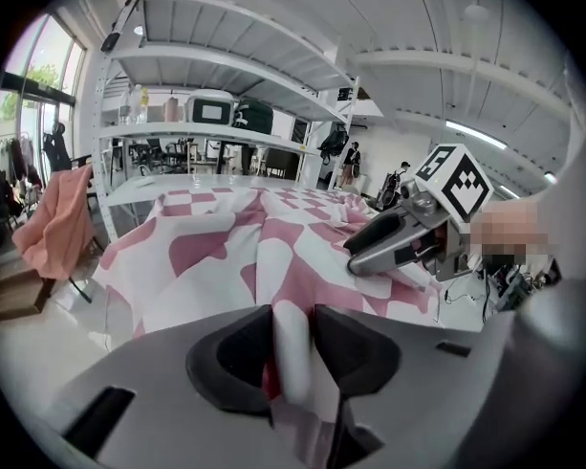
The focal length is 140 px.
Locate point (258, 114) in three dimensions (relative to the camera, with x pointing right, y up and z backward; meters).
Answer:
(-0.245, 0.859, -0.839)

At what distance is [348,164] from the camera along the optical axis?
13.597 ft

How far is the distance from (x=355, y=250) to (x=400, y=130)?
534.8 cm

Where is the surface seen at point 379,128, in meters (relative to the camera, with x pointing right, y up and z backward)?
(2.768, 3.364, -3.558)

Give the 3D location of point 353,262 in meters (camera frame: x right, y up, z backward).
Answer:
(0.075, -0.035, -0.171)

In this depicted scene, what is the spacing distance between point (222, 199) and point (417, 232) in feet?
1.352

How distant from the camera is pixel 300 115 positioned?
1410 mm

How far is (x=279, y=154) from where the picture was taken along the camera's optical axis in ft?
7.582

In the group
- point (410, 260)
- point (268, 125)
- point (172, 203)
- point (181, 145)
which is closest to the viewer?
point (410, 260)

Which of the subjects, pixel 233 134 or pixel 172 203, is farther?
pixel 233 134

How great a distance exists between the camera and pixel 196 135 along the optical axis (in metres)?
0.750

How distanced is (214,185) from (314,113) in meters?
1.234

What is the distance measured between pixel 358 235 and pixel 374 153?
520.8cm

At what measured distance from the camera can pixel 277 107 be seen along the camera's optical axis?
1255mm

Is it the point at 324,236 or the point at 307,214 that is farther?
the point at 307,214

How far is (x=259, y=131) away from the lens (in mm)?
907

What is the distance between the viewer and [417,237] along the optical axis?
127 millimetres

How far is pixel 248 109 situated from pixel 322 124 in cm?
113.5

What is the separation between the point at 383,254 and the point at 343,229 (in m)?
0.173

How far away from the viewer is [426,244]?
12.9 centimetres

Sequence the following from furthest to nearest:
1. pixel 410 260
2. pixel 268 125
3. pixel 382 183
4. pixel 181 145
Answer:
1. pixel 382 183
2. pixel 181 145
3. pixel 268 125
4. pixel 410 260

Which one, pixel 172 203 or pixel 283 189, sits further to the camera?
pixel 283 189

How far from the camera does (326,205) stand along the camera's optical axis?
1.697ft
